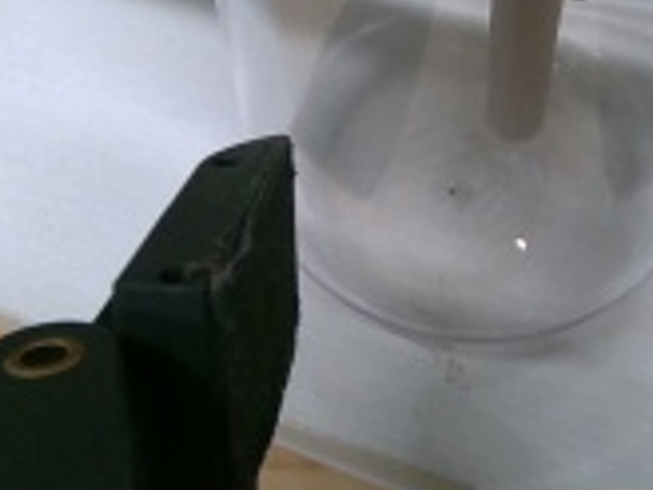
Which is further off, point <89, 241> or point <631, 252>? Reply in plain English.
Answer:
Given point <89, 241> and point <631, 252>, the farther one from the lens is point <89, 241>.
At what distance from the camera does point <380, 308> appear? Reply in plain English.
Answer:
As far as I can tell, point <380, 308> is 138 millimeters from the camera.
Which is farther away in this picture, point <591, 456> or point <232, 225>? Reply in plain English.
Answer:
In terms of distance to the camera, between point <591, 456> and point <232, 225> the larger belongs to point <591, 456>.
Give me the range from the camera to point <372, 65>. Reply in plain English.
Answer:
Relative to the camera, point <372, 65> sits at a depth of 83 millimeters.
More than 40 millimeters between the camera and point <447, 85>?
Answer:
yes
How far is point <447, 85> from point <372, 65>? Reply in plain English.
Answer:
As the crow flies, point <447, 85> to point <372, 65> is 8 millimeters.
